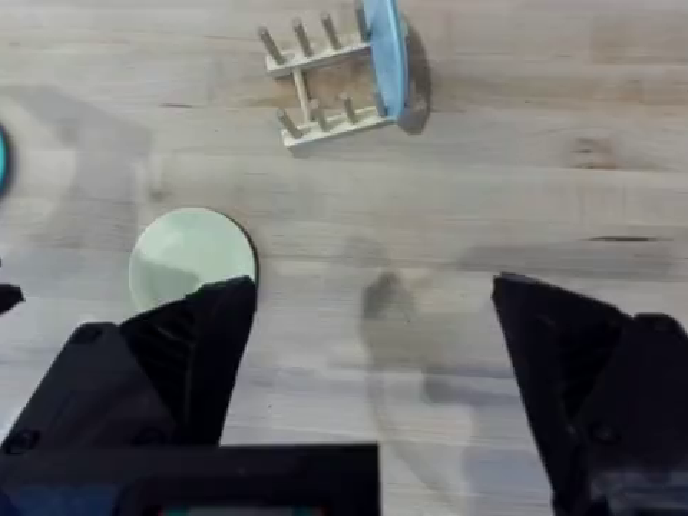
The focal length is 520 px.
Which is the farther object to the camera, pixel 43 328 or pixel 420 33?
pixel 43 328

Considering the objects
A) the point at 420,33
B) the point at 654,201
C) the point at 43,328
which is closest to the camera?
the point at 654,201

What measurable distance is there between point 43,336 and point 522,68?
489 mm

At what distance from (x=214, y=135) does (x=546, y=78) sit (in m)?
0.296

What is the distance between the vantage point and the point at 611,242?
1.388 ft

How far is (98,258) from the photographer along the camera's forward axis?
0.488m

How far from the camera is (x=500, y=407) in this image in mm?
430

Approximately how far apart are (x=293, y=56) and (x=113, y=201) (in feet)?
0.686

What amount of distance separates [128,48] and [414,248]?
32.5 cm

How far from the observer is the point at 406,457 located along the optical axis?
43.9 centimetres

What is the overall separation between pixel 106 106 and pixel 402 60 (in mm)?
298

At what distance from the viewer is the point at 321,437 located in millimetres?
451

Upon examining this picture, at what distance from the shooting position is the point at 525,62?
441 millimetres

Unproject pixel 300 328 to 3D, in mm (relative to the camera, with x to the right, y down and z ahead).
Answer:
(-37, 61, 458)

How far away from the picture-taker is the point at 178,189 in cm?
48.0

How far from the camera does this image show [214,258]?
472 millimetres

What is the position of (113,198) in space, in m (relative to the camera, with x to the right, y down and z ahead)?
(-0.209, -0.055, 0.489)

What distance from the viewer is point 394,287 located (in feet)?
1.468

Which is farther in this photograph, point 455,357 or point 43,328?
point 43,328

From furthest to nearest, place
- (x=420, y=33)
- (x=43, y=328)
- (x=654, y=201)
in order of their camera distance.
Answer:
(x=43, y=328) → (x=420, y=33) → (x=654, y=201)

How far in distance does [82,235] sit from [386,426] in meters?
0.323

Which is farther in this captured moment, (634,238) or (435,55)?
(435,55)

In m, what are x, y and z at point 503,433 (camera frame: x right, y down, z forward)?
(0.132, 0.145, 0.428)
